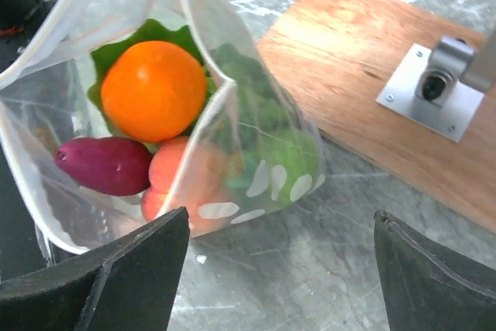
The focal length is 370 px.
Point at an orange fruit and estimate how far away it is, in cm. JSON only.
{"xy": [154, 86], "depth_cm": 25.4}
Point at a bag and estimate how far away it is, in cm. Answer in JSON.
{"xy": [207, 158], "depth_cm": 20.0}
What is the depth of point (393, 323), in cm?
11.8
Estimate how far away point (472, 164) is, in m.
0.381
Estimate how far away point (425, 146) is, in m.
0.392
